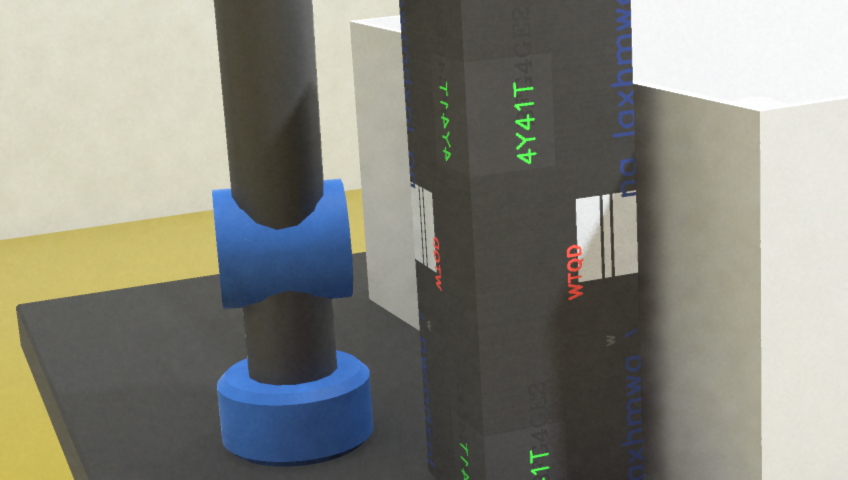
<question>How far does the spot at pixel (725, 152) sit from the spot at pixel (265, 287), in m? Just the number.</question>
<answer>0.220</answer>
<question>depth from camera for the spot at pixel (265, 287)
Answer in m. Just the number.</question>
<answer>0.688</answer>
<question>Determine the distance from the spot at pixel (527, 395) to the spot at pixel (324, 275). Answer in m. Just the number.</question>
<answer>0.122</answer>
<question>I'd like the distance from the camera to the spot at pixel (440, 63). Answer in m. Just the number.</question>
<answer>0.599</answer>
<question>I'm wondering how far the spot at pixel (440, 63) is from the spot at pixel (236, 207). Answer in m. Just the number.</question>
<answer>0.136</answer>
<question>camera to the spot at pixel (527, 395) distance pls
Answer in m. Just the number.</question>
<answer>0.615</answer>
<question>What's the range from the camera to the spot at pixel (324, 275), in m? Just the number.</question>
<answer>0.689</answer>
